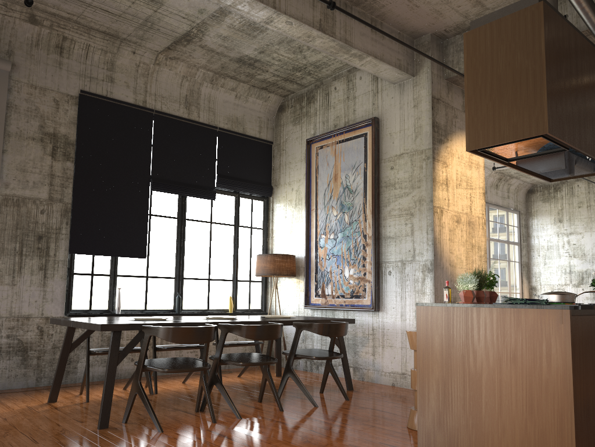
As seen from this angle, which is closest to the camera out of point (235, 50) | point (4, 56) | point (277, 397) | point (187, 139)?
point (277, 397)

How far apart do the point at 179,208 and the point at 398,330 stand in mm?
4246

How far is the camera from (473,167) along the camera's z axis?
27.3 feet

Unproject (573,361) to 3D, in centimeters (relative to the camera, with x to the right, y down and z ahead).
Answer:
(185, 82, 346)

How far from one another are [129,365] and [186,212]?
274 centimetres

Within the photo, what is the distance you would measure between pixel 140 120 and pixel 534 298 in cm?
1428

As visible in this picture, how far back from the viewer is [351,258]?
850 centimetres

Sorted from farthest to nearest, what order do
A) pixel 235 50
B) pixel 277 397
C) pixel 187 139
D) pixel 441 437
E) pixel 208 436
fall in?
pixel 187 139
pixel 235 50
pixel 277 397
pixel 208 436
pixel 441 437

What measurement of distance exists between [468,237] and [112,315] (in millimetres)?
5650

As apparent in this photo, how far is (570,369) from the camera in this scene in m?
3.45

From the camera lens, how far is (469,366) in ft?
13.1

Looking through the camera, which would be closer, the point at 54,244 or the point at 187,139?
the point at 54,244

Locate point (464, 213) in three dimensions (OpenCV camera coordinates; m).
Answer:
(2.60, -0.41, 8.02)

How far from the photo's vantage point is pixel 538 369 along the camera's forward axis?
11.8 feet

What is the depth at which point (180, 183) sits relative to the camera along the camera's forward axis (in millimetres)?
8938

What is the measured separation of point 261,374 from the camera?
8690 millimetres

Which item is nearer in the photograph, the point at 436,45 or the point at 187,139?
the point at 436,45

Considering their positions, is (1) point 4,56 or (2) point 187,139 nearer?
(1) point 4,56

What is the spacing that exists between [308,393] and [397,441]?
66.9 inches

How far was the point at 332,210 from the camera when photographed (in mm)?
8918

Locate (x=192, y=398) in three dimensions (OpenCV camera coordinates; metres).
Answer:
(-1.33, 2.01, 6.51)

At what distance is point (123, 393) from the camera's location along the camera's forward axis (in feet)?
22.3

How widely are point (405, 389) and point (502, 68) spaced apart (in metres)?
4.86
